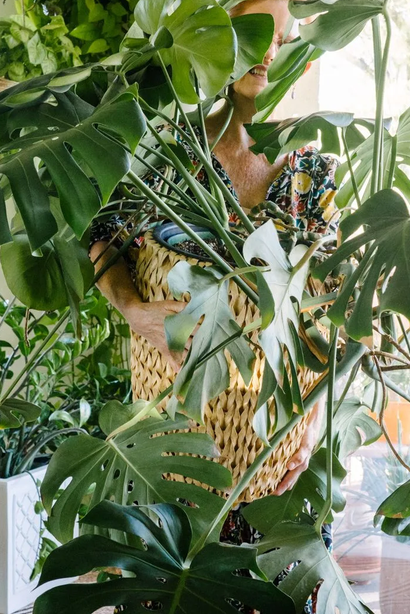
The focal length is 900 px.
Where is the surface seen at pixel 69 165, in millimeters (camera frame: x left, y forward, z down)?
(126, 840, -133)

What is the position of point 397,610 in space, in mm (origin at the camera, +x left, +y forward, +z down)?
(-479, 2222, 753)

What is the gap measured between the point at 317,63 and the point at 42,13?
4.06 feet

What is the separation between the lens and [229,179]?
154cm

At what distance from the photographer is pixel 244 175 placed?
1542 millimetres

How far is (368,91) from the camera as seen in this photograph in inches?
90.5

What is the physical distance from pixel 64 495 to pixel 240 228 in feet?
1.36

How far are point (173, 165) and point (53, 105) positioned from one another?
16 cm

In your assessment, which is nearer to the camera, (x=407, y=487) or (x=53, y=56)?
(x=407, y=487)

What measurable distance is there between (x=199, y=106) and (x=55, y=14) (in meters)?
2.46

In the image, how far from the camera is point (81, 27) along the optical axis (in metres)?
3.18

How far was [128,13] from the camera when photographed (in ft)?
10.7

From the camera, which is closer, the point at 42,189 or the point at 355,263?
the point at 42,189

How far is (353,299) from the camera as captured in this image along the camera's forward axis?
0.94m

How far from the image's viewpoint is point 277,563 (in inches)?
35.3

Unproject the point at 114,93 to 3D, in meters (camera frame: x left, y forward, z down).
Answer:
(0.09, 0.91, -0.22)

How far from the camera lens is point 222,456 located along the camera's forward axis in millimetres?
1308

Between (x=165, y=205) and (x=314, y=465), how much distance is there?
0.35 metres

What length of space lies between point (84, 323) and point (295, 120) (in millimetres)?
2178

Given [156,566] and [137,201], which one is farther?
[137,201]

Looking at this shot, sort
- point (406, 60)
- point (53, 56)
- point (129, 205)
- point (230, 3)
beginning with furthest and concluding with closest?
point (53, 56), point (406, 60), point (129, 205), point (230, 3)

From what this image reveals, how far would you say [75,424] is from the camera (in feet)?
9.30

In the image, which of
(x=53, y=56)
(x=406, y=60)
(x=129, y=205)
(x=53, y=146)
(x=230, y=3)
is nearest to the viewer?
(x=53, y=146)
